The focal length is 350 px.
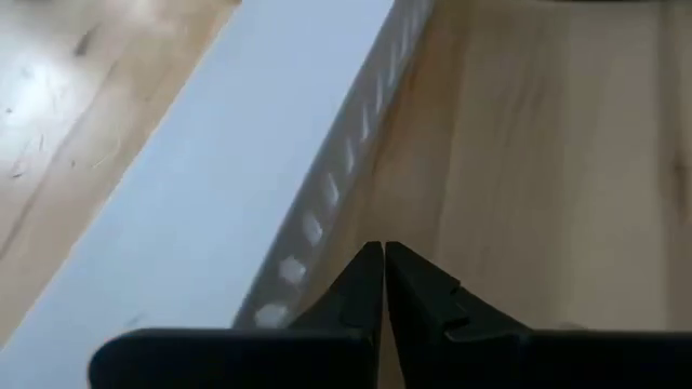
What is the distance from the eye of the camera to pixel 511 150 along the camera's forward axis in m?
0.143

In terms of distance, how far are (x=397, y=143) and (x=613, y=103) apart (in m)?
0.094

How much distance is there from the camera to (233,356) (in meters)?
0.035

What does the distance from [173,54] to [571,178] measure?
0.196 meters

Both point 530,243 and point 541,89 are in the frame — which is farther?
point 541,89

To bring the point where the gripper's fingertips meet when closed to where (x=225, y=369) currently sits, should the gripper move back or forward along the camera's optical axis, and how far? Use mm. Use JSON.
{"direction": "back", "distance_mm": 74}

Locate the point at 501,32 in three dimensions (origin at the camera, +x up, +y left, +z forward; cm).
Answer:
(7.9, -7.3, 16.7)

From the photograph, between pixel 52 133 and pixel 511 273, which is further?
pixel 52 133

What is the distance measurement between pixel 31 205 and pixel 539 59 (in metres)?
0.238

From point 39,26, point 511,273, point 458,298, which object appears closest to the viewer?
point 458,298

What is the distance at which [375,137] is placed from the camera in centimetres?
15.0

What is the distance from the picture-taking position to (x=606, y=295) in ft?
0.394

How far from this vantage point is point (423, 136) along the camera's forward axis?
14.9 centimetres

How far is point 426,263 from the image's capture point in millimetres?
88

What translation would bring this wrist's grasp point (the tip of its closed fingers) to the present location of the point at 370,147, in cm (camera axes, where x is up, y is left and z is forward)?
(4.0, 0.1, 3.9)

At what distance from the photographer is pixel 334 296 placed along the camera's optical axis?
0.069 meters

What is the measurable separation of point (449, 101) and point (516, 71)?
3.5 centimetres

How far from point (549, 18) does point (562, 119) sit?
0.189 feet

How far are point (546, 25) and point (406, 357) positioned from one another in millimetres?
168

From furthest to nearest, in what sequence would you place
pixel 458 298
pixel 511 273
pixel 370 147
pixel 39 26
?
pixel 39 26, pixel 370 147, pixel 511 273, pixel 458 298

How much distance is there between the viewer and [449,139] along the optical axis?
148 mm

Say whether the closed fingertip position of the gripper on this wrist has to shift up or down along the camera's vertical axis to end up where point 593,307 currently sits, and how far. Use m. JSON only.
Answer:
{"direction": "down", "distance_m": 0.019}

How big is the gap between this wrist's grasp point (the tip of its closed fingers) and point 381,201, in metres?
0.035

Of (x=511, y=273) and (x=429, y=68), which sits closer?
(x=511, y=273)

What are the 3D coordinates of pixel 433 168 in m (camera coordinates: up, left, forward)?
(0.012, -0.035, 0.143)

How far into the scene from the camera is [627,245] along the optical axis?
12.5 centimetres

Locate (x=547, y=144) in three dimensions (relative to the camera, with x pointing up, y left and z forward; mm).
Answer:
(22, -82, 143)
